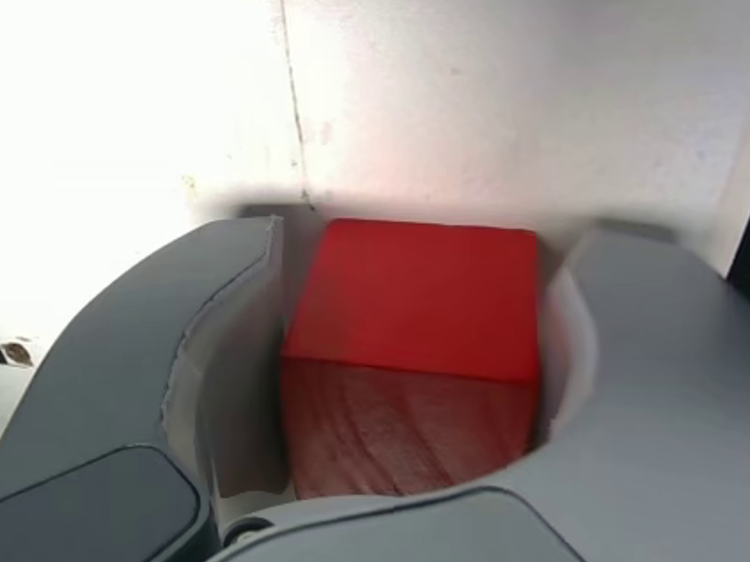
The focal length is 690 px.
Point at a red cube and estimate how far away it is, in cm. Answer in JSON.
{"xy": [408, 359], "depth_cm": 10.7}
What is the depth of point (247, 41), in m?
0.120
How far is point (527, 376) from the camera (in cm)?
10.2
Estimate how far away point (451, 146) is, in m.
0.123
